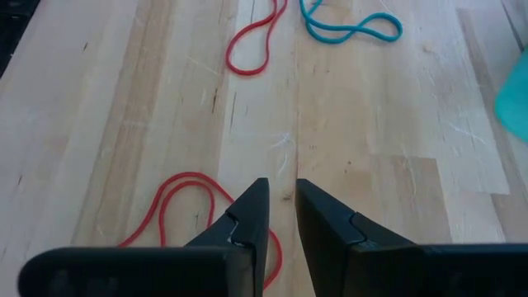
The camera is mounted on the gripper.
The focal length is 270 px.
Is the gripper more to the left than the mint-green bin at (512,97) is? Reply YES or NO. YES
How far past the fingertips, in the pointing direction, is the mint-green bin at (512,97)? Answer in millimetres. 80
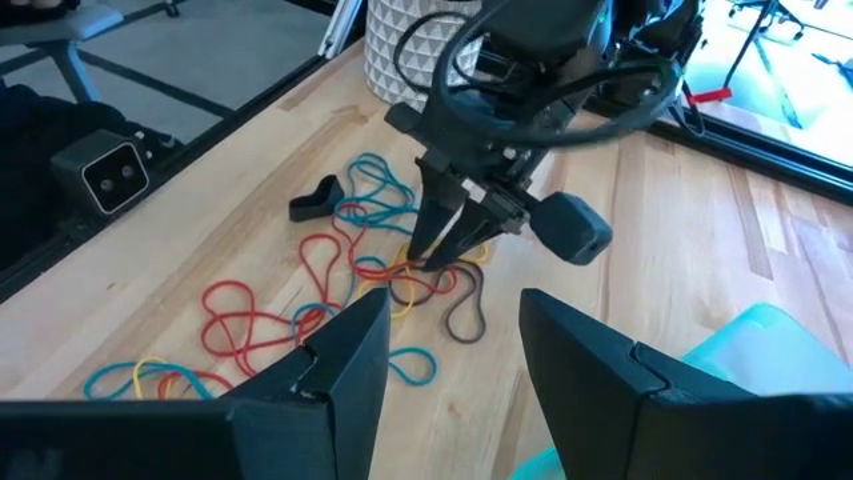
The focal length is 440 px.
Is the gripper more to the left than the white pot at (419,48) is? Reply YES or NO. NO
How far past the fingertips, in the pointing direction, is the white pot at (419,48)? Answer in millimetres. 384
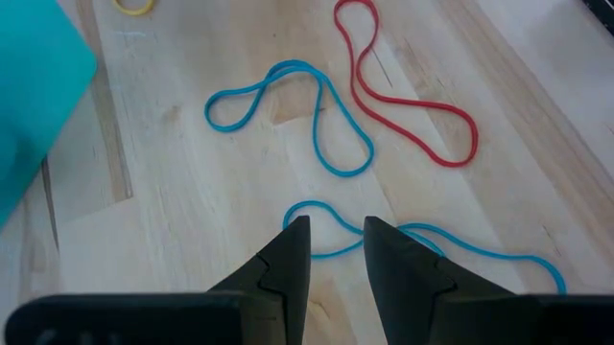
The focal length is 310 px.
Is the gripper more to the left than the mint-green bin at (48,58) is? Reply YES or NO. NO
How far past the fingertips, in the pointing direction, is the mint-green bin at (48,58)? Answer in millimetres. 78
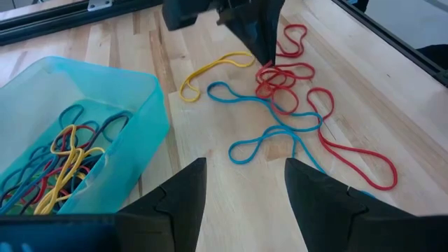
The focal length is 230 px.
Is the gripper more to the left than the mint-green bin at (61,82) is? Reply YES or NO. NO
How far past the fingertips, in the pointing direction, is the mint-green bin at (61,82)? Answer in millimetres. 211
